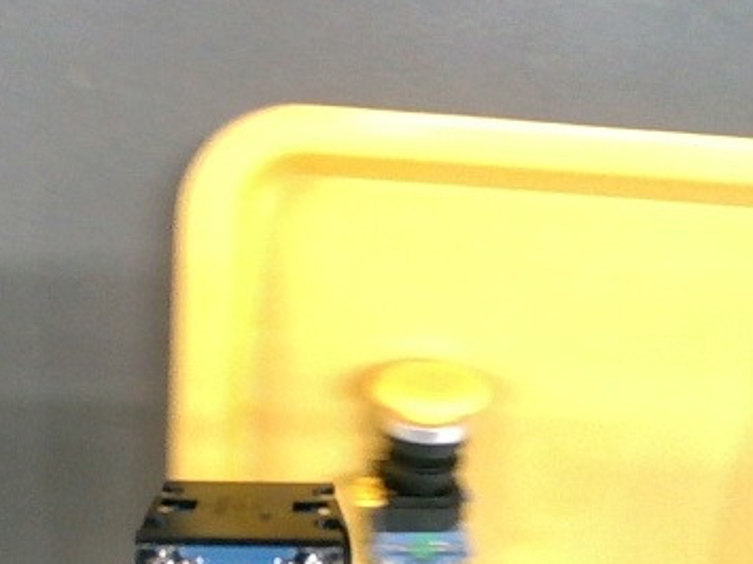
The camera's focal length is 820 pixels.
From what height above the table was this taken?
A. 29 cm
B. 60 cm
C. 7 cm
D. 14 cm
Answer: A
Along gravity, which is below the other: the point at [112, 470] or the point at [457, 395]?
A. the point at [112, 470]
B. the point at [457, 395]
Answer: A
